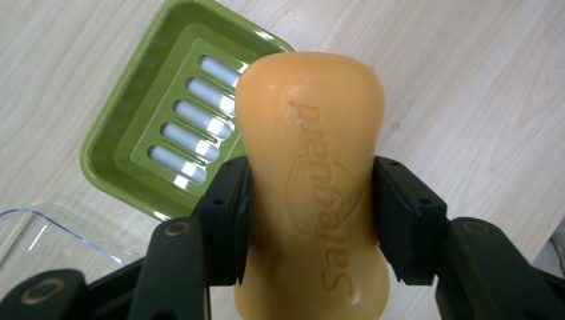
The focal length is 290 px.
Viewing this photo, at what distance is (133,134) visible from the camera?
184 mm

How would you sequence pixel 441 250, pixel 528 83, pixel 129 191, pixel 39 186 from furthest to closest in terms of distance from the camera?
pixel 528 83 → pixel 39 186 → pixel 129 191 → pixel 441 250

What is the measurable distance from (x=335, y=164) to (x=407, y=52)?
0.564ft

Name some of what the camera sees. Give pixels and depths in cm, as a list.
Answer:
- orange soap bar [309,174]: 8.0 cm
- green soap dish [153,100]: 18.6 cm

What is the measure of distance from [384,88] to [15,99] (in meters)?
0.251

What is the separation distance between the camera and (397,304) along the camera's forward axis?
0.216 metres

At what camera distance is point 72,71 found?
191 mm

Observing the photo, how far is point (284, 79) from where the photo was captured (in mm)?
80

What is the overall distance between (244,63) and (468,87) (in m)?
0.167

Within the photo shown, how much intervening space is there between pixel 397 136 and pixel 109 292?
20.0 cm

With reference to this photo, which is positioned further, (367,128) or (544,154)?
(544,154)

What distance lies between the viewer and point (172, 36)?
0.583 feet

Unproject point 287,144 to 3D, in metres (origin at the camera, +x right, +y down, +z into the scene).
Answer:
(0.001, -0.004, 0.080)

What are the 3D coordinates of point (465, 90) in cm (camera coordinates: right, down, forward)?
(13.8, -5.3, 21.6)

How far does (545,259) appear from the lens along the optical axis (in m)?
0.229

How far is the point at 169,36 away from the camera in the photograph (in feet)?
0.578

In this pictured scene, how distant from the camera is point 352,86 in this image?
0.265ft

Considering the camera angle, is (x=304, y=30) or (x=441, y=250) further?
(x=304, y=30)
